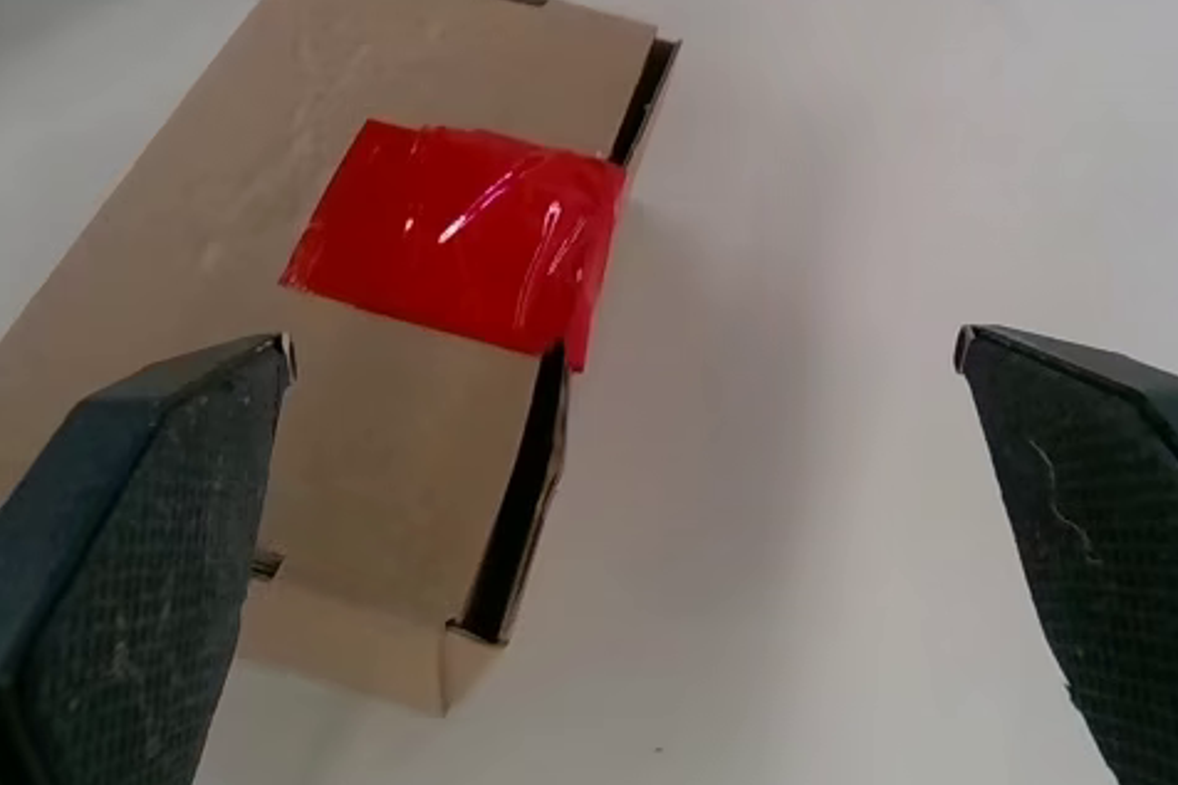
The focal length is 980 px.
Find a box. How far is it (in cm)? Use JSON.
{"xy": [419, 449], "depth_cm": 16.3}
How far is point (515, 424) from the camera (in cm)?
16.7
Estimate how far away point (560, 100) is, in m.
0.217
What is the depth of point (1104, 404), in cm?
7.6
